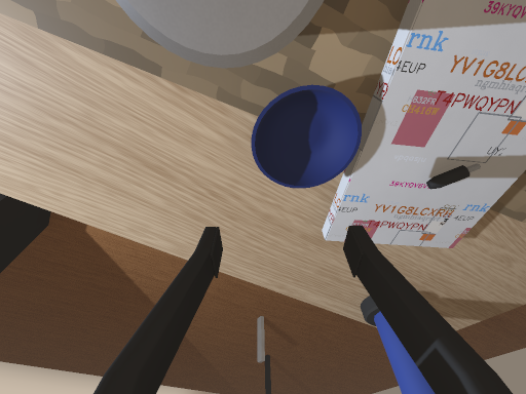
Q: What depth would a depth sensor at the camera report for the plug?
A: Roughly 21.1 cm
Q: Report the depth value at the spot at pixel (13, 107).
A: Roughly 19.5 cm
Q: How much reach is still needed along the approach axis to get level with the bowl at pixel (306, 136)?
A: Roughly 10.0 cm
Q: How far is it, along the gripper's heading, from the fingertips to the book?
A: Roughly 9.0 cm
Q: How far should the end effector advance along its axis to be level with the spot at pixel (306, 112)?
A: Roughly 9.9 cm
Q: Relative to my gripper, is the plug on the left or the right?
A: Right
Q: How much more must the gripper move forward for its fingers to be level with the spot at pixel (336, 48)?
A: Roughly 10.2 cm
